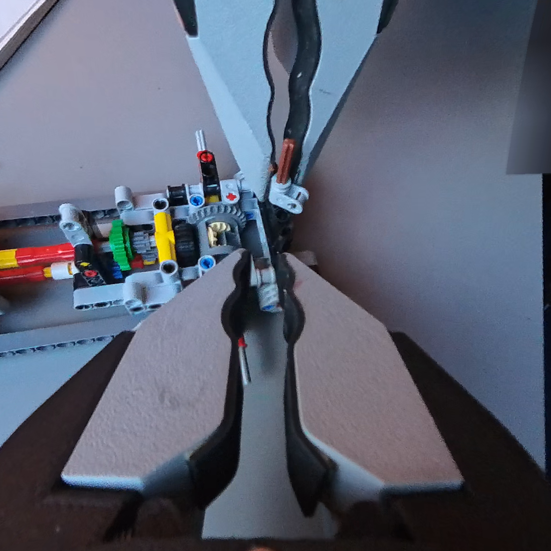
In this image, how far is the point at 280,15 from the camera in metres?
0.171

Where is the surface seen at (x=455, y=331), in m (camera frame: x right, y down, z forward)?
(0.086, 0.027, 0.194)

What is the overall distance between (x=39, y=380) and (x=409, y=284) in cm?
17.7

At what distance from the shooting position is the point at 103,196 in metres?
0.199

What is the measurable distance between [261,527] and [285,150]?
0.141 m

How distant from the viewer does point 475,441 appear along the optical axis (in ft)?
0.229

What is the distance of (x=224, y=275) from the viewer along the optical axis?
0.379 feet

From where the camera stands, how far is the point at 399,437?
0.070 meters

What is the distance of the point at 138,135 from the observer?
0.770 feet

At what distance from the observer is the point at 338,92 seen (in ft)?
0.473

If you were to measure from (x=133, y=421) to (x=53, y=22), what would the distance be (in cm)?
30.7

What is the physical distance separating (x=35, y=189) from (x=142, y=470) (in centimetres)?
19.7

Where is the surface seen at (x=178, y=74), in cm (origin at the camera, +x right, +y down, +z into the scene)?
(-6.2, -12.7, 26.0)

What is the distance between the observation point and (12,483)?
0.061 metres

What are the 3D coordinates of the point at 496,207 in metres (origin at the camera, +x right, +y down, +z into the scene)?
(0.124, -0.038, 0.231)

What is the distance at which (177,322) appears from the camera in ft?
0.318
